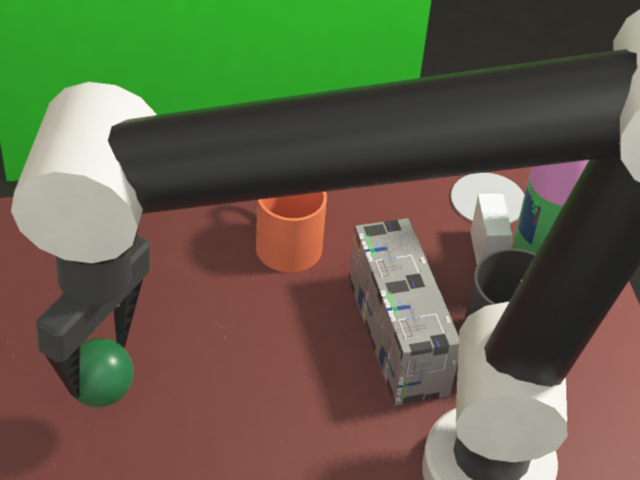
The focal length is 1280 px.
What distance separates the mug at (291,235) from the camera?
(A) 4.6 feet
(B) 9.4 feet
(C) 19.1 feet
(A)
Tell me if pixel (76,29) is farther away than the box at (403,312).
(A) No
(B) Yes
(B)
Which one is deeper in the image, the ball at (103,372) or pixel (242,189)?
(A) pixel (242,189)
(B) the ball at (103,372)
(B)
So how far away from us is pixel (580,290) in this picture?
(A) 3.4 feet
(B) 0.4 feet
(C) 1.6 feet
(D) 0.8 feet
(A)
